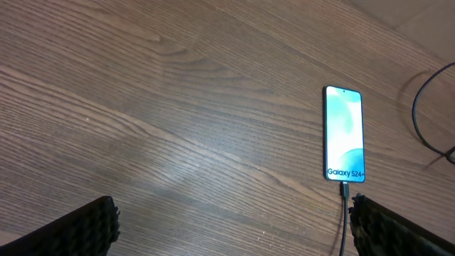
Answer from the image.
In camera coordinates, the phone has a depth of 39 centimetres.
The estimate for the length of the phone is 16 centimetres.
